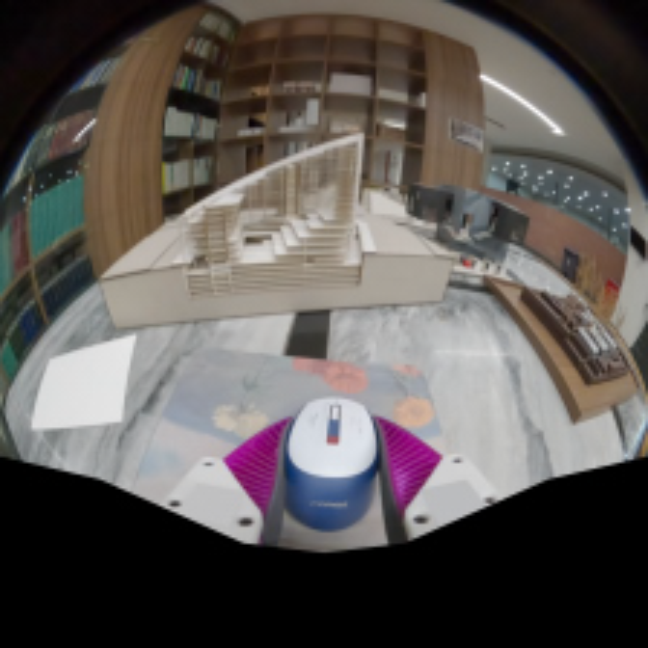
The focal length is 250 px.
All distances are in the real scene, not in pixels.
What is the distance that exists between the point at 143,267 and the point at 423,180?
8.870ft

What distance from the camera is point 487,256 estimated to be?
22.67 inches

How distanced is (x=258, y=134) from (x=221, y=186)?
791 millimetres

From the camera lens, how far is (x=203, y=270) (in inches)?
11.23

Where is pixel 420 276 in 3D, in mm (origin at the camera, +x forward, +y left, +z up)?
(366, -148, 73)

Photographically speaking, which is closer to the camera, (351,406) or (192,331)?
(351,406)

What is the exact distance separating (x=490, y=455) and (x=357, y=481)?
157 mm

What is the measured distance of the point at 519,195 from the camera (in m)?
4.598

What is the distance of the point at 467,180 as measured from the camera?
2.104 metres

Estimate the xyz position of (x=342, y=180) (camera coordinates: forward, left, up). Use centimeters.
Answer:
(27.3, -2.2, 17.3)

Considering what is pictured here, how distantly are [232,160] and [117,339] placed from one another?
3.177m

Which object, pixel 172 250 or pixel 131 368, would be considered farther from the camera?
pixel 172 250

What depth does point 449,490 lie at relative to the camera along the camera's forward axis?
0.227 feet

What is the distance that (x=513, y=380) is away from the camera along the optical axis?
256 millimetres

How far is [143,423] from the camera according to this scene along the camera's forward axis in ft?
0.580

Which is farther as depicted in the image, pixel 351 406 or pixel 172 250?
pixel 172 250

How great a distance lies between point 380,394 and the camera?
0.238 metres

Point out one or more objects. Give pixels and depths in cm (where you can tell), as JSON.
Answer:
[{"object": "pink mouse mat", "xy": [360, 377], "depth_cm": 25.6}, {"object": "white sheet", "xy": [94, 380]}, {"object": "large wooden architectural model", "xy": [282, 232], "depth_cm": 34.9}]
